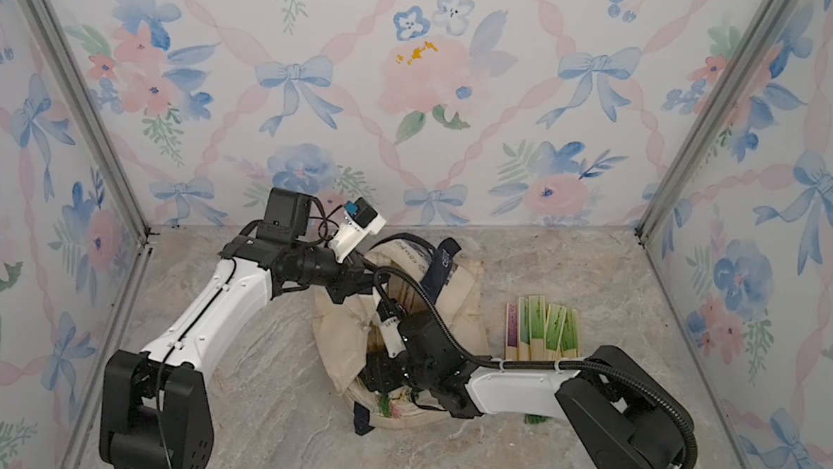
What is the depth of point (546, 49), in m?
0.94
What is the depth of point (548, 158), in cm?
112.9
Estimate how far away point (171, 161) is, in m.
1.13
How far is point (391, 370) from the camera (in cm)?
86.6
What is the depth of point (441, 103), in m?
1.04
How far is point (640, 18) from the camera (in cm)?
90.4
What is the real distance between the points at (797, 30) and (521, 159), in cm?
47.9
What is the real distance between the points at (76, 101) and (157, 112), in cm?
14.0
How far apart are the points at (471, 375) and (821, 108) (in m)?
0.67
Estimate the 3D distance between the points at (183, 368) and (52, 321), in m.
0.57
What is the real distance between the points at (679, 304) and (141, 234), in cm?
123.3
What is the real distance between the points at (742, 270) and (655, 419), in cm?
60.8
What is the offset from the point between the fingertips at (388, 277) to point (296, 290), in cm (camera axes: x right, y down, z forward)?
-14.0, 2.0, -4.9
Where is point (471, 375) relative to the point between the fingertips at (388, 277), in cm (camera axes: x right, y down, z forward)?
10.9, 13.5, -11.6
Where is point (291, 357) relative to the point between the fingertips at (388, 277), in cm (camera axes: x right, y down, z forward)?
-17.8, 15.3, 18.7
